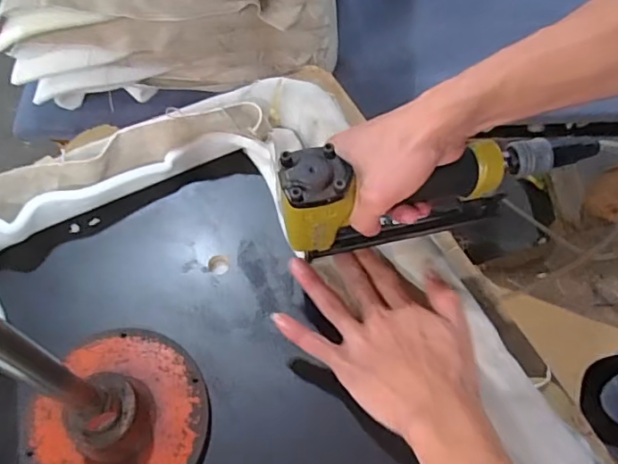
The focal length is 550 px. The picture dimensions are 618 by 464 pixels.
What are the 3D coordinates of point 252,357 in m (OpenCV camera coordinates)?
(-0.049, 0.106, 0.466)

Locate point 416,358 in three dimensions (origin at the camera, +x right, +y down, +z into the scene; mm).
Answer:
(77, 91, 408)

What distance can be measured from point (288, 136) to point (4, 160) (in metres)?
1.883

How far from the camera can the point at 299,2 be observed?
816 mm

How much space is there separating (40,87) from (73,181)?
537mm

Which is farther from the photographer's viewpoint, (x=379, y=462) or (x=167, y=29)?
(x=167, y=29)

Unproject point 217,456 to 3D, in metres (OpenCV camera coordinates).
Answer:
(-0.071, 0.172, 0.424)

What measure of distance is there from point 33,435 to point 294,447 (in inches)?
8.05

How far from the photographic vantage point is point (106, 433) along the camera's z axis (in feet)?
1.272

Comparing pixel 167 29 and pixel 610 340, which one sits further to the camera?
pixel 610 340

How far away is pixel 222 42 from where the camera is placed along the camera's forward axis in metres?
0.905

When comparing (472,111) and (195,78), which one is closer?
(472,111)

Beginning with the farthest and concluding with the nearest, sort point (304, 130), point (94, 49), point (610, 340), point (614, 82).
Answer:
point (610, 340), point (94, 49), point (304, 130), point (614, 82)

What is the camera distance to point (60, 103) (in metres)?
0.995

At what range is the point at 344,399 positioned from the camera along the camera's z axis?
1.472ft

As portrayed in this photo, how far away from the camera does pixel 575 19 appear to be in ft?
1.138

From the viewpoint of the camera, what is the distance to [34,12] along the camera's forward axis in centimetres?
78.5

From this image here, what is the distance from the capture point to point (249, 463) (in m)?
0.425

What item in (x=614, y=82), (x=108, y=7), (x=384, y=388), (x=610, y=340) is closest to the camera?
(x=614, y=82)

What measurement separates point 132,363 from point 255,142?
0.768ft

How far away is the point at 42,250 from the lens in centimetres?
51.1

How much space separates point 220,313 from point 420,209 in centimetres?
19.4

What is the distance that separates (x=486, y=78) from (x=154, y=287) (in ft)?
1.065
